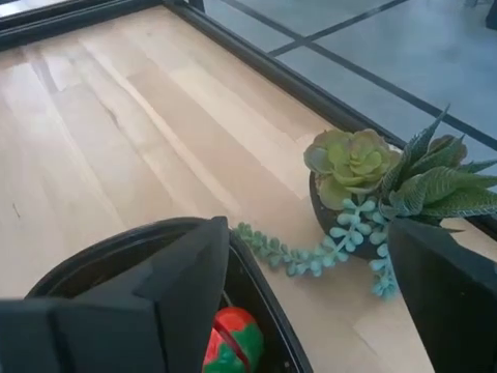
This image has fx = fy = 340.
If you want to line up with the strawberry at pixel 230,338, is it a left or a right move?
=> left
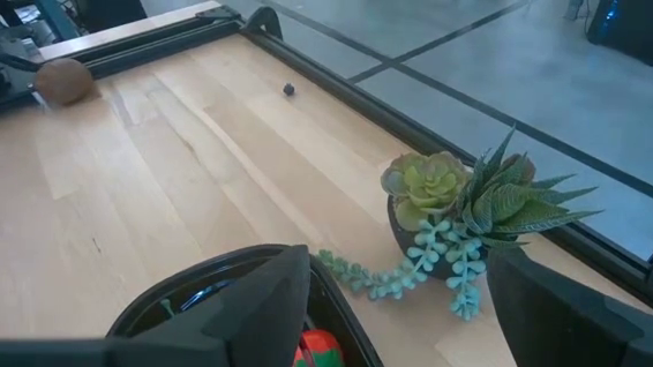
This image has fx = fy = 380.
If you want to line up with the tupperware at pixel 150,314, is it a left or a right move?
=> left
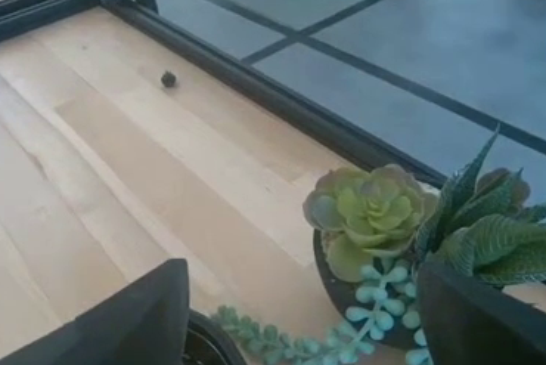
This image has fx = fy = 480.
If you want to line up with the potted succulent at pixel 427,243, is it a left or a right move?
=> right
